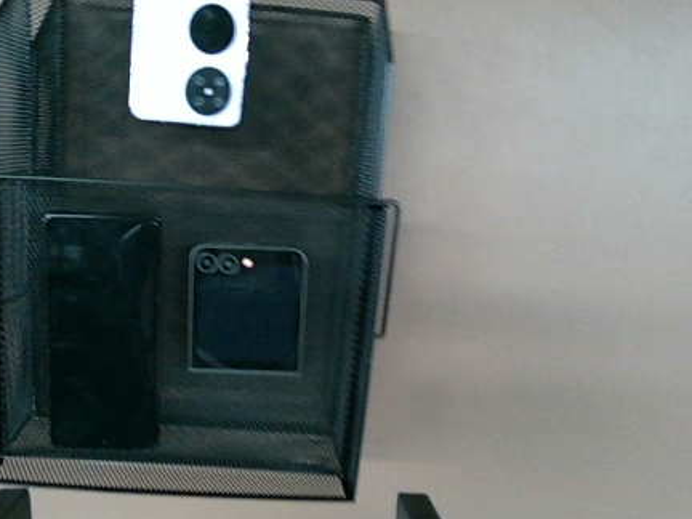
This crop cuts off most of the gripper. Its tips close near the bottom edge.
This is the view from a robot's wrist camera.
Question: Left of the end effector or right of it, where's the slab? Tell me briefly.
Answer: Left, judging by the image.

Question: What side-to-side motion aligns the claw with the lilac-white phone seen at (191, 56) in m? Tell me briefly.
Answer: It comes to 0.033 metres left.

Question: What's the spacing between the jaw tips and the squarish black phone seen at (247, 311) in m? Tell me briefly.
Answer: 0.230 metres.

Question: Should the gripper go up or down in the onboard camera view so it's aimed squarely at the lilac-white phone seen at (191, 56)? Tell me briefly.
Answer: Up, as the camera sees it.

